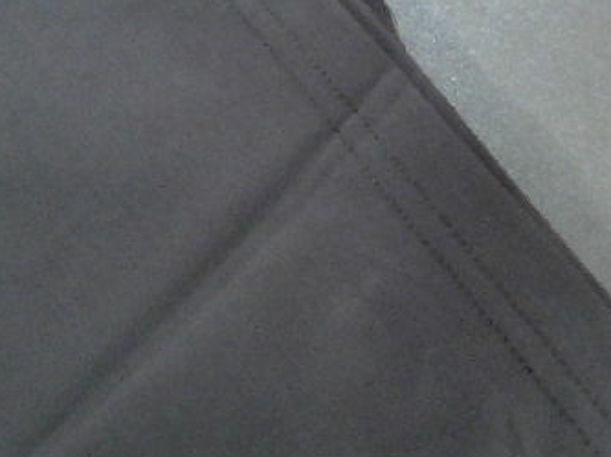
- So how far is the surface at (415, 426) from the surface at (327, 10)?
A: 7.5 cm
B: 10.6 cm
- B
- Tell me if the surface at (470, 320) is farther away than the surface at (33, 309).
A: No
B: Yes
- A
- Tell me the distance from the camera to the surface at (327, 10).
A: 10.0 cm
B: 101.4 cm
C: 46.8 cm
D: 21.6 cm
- D
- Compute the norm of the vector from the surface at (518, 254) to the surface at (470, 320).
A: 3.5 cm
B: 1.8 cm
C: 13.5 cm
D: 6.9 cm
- B
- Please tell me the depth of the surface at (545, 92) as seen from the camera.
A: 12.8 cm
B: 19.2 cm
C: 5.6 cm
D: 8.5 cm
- B
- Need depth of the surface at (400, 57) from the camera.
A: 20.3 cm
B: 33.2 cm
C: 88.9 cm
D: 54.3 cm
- A
